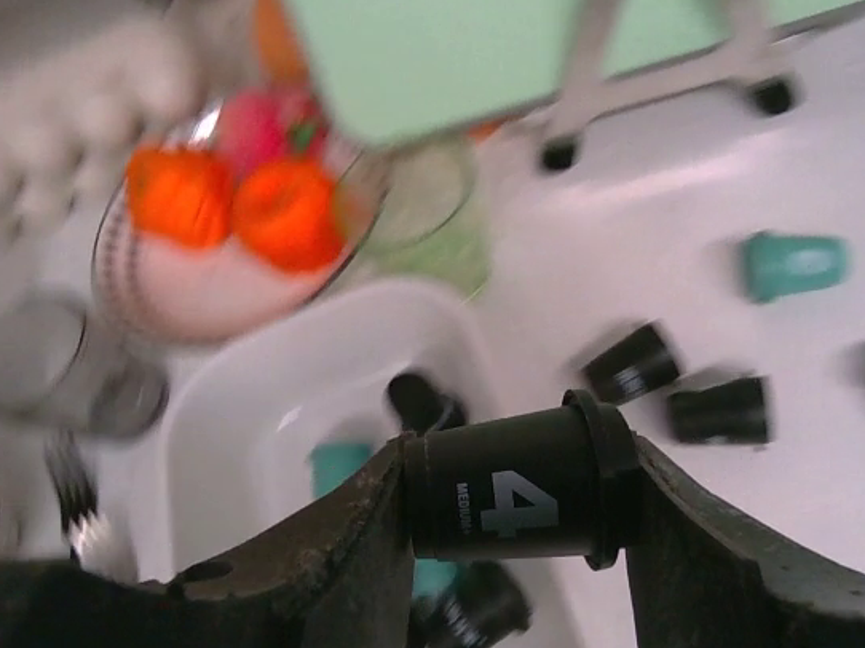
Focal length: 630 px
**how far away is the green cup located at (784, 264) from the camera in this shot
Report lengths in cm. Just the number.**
29.5

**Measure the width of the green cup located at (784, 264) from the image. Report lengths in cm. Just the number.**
2.9

